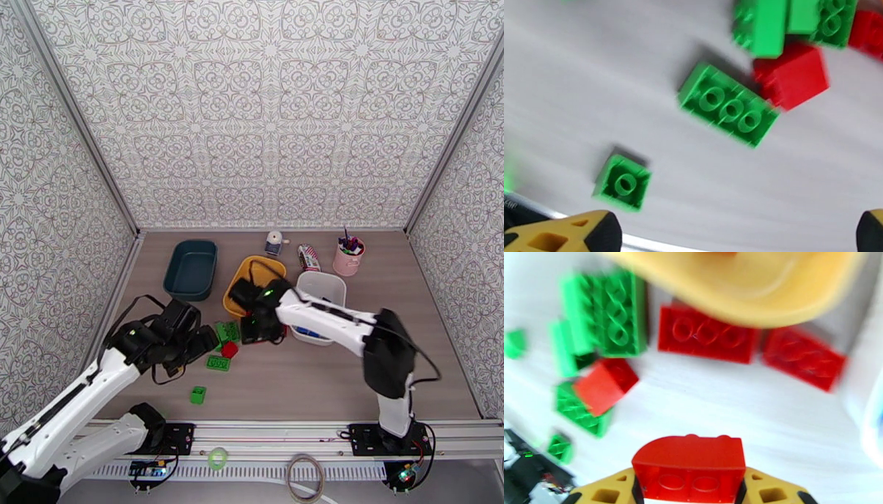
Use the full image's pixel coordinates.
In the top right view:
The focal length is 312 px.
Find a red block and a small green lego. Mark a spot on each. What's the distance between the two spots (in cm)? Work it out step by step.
Red block: at (793, 75), depth ≈ 19.8 cm
Small green lego: at (623, 184), depth ≈ 20.0 cm
Difference in the image plane ≈ 13.8 cm
Depth difference = 20.0 - 19.8 = 0.2 cm
Distance = √(difference in the image plane² + depth difference²) = √(13.8² + 0.2²) = 13.8 cm
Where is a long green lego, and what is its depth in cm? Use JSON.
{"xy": [729, 104], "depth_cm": 20.4}
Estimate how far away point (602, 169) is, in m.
0.200
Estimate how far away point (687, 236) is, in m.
0.248
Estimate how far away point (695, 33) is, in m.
0.202
